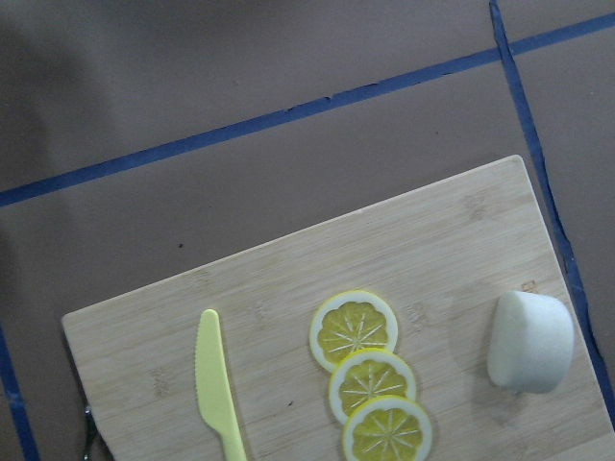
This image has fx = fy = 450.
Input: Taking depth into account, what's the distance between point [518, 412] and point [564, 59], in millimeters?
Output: 257 millimeters
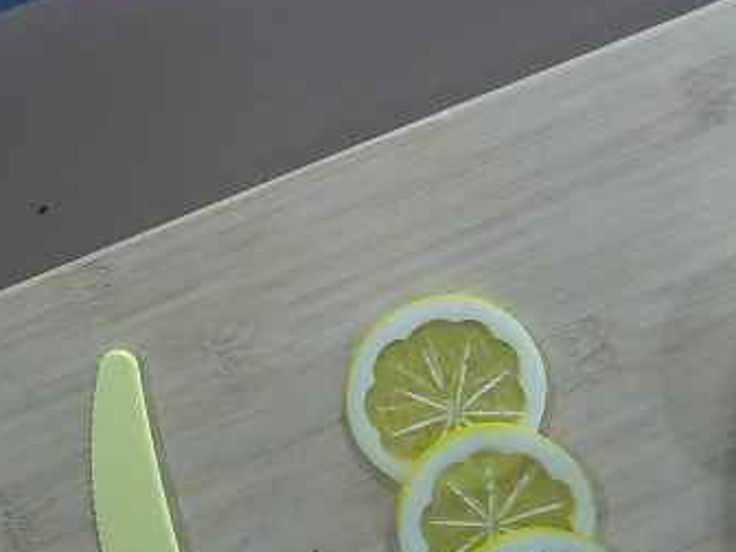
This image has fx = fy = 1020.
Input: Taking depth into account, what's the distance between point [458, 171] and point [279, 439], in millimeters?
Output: 95 millimeters
